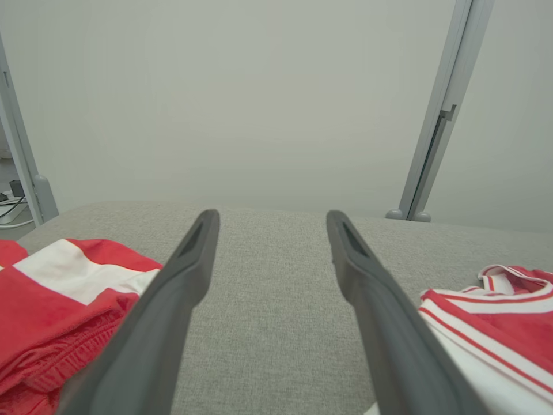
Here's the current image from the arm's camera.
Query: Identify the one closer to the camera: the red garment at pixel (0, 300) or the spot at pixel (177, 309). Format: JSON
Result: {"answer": "spot at pixel (177, 309)"}
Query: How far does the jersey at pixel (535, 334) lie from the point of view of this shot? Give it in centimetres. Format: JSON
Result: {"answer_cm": 18}
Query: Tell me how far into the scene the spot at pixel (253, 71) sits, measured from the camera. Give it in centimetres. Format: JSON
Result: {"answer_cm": 59}
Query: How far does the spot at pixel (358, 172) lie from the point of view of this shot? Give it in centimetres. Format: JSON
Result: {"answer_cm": 67}
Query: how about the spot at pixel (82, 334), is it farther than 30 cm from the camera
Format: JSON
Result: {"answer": false}
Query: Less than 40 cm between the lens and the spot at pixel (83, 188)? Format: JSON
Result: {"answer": false}
